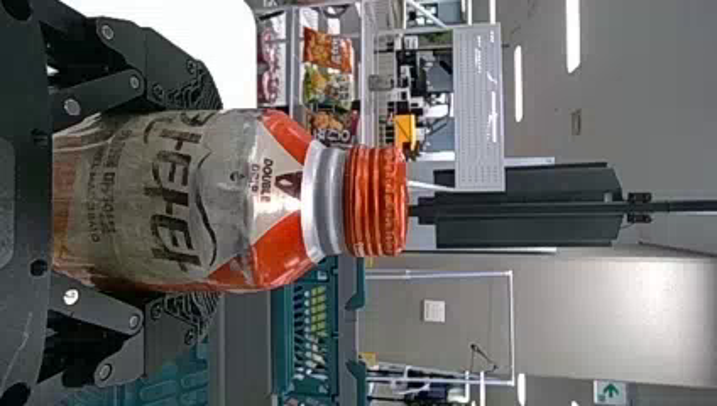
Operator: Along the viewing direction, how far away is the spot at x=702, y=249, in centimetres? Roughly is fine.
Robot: It's 208 cm away.
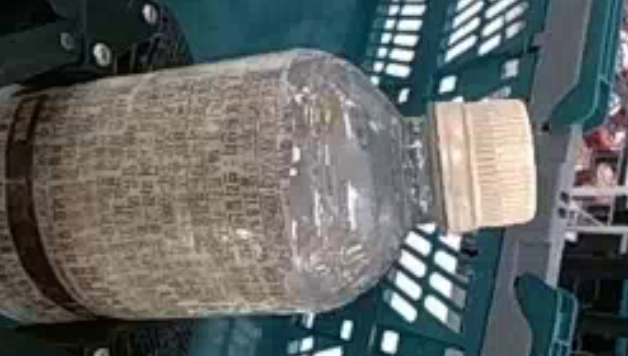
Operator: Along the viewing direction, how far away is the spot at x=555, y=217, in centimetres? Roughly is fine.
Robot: It's 25 cm away.
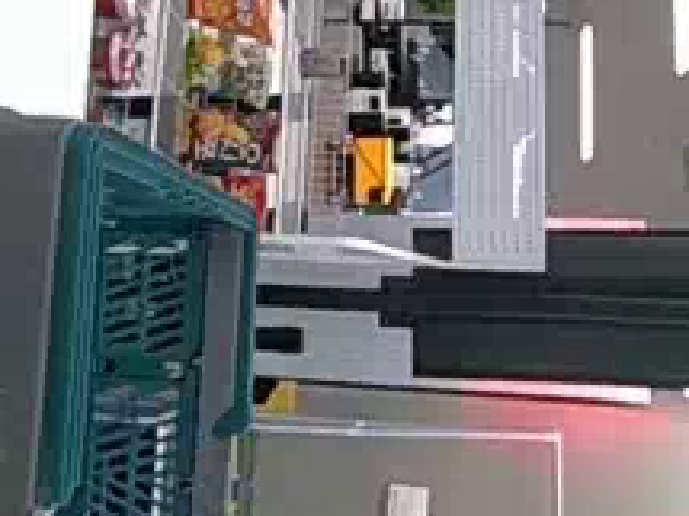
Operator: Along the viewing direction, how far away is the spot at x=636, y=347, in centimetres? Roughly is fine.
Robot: It's 152 cm away.
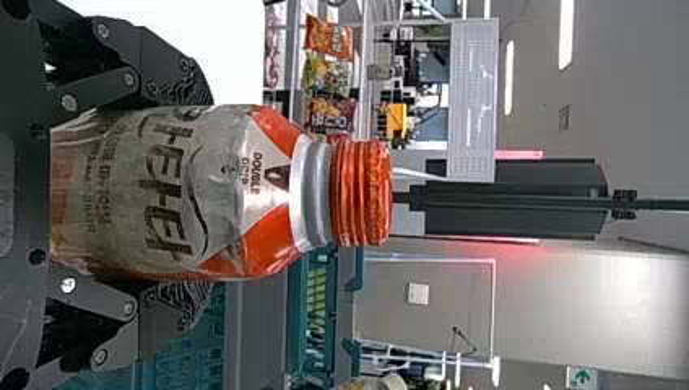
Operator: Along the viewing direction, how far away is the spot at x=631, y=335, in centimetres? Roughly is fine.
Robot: It's 198 cm away.
